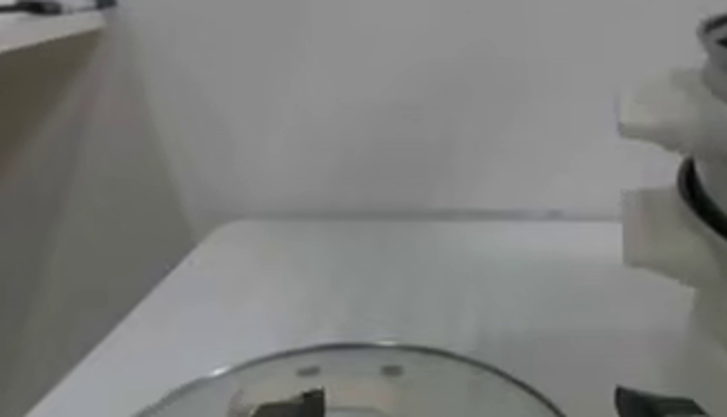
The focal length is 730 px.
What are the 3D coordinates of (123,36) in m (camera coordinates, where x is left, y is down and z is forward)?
(0.229, -0.164, 0.730)

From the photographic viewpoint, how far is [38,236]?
0.827 metres

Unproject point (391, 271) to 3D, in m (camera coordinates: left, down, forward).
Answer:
(-0.025, 0.054, 0.616)

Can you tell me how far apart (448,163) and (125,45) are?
0.333 meters

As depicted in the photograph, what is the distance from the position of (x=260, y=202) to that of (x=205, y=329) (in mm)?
225

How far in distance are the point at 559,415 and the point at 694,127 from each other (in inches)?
7.76

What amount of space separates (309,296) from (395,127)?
0.199 m

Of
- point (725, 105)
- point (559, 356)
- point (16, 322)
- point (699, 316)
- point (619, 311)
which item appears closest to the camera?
point (725, 105)

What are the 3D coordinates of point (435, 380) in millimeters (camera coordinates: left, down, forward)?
(-46, 108, 454)

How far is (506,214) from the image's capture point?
2.296 feet

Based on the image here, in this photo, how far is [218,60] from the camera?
717 mm

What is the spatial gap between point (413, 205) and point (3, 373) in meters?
0.548

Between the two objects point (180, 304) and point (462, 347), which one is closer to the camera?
point (462, 347)

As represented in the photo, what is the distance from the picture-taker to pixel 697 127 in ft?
0.929

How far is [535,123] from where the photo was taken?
0.666 m

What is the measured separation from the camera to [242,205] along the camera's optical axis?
0.763 m

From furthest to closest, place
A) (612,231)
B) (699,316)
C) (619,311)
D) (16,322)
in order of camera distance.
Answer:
(16,322), (612,231), (619,311), (699,316)

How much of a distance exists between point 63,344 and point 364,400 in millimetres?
638

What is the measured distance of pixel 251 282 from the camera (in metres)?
0.618

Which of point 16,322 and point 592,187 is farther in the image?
point 16,322

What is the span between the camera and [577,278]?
57.2 centimetres

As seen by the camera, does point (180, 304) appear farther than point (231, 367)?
Yes

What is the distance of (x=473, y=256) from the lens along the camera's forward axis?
0.629m
